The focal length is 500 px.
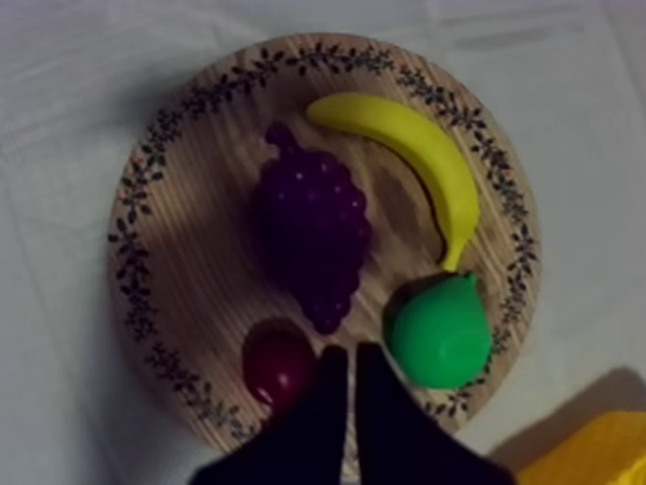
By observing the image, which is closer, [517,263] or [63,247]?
[63,247]

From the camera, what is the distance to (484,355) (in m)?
0.300

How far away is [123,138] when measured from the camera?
312mm

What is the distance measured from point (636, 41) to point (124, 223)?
1.625ft

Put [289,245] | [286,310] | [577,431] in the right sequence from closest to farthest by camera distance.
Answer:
[289,245] → [286,310] → [577,431]

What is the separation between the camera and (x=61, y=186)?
0.302 metres

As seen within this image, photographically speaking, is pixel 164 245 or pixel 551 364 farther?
pixel 551 364

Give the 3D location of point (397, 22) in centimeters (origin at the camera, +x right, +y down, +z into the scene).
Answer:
(5.5, -16.9, 35.6)

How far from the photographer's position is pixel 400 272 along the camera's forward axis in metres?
0.348

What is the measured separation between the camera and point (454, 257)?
0.345 m

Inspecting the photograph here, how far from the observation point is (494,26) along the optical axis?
37.5 centimetres

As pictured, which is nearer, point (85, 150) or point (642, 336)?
point (85, 150)

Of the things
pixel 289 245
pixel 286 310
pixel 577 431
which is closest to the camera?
pixel 289 245

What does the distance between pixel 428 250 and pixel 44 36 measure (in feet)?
1.057

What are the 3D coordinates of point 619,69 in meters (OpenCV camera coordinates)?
(0.286, -0.172, 0.406)

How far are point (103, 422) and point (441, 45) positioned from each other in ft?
1.217

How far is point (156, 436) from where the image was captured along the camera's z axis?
12.12 inches

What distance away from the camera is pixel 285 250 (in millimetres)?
300

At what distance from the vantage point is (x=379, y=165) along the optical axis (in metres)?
0.348

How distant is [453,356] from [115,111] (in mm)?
271

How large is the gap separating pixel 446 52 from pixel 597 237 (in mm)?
207

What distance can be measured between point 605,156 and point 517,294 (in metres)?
0.163

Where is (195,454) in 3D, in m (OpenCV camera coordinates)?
(-0.089, 0.143, 0.312)
